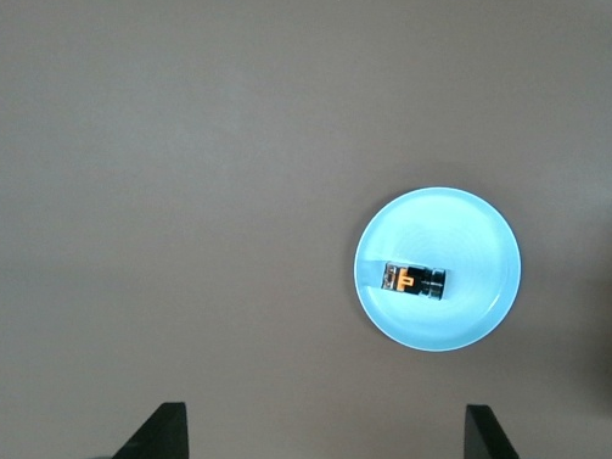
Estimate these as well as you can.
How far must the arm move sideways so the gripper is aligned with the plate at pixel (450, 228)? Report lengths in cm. 11.8cm to the right.
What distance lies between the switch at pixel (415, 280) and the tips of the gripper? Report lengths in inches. 14.0in.
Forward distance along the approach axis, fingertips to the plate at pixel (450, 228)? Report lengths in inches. 15.0in.
